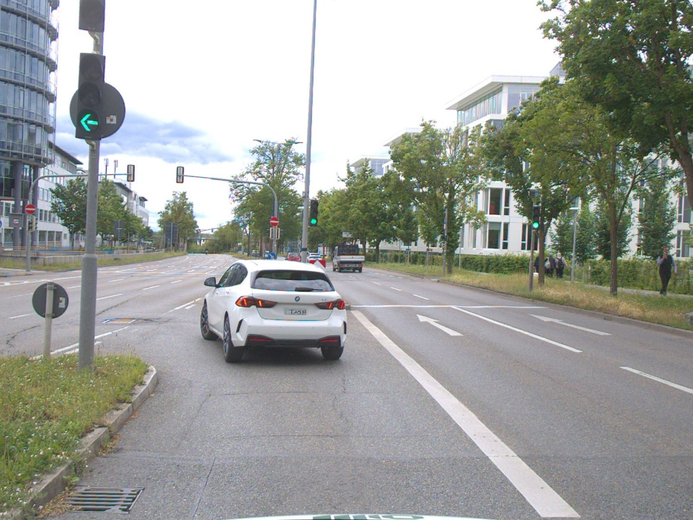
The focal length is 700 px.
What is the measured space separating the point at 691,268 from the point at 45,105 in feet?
232

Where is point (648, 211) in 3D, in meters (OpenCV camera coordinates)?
(19.97, -3.05, 46.74)

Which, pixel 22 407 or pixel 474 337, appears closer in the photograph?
pixel 22 407

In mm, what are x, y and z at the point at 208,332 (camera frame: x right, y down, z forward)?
(-2804, 1406, 14130)

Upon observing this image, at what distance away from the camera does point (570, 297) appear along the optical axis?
2202cm

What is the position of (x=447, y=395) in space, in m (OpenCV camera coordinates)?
(1.16, 1.49, 8.09)

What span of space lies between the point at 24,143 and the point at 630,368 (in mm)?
75175

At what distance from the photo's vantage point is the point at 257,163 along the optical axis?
6386 cm

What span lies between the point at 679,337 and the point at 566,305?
23.8ft

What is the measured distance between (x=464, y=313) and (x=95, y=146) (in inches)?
542

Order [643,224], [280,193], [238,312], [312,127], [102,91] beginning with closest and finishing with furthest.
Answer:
[102,91] → [238,312] → [312,127] → [643,224] → [280,193]

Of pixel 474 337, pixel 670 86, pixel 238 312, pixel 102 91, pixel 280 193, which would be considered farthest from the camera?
pixel 280 193

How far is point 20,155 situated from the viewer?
7368 cm

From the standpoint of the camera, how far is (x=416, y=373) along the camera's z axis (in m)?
9.66

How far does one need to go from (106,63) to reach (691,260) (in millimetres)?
27275

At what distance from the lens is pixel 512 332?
14.9 m

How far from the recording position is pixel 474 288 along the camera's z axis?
32592 mm

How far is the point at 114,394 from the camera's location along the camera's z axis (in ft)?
22.2

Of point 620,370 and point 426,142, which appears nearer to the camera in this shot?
point 620,370

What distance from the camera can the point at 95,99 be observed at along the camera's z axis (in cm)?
727

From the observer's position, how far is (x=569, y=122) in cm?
2336

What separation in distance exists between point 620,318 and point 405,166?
104ft

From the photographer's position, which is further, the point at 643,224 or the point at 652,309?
the point at 643,224
